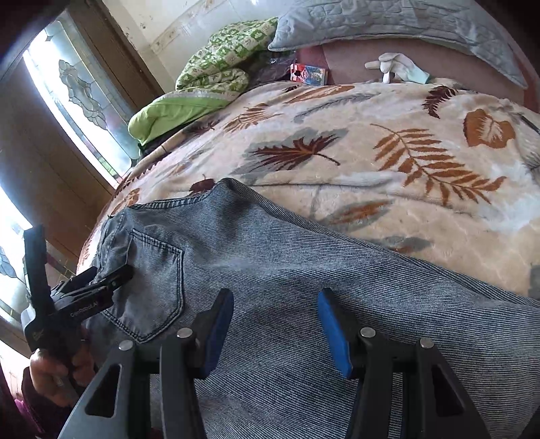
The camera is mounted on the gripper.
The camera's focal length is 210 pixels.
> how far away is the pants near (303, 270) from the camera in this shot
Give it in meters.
~0.128 meters
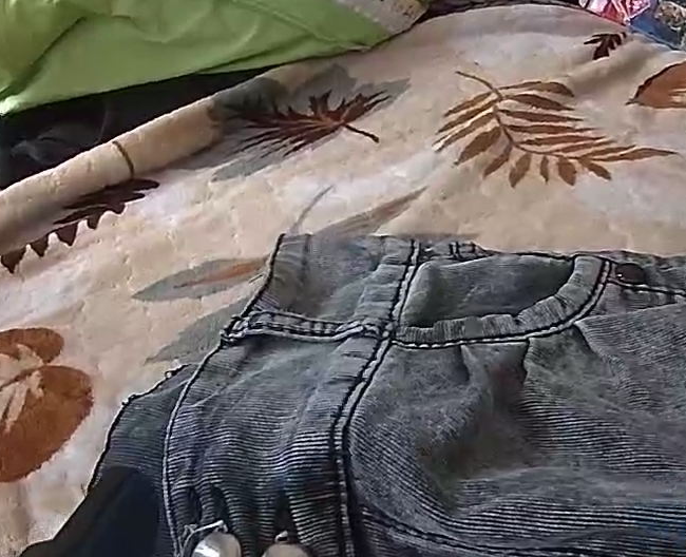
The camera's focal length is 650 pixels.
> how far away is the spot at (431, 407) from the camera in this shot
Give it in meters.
~0.190 meters
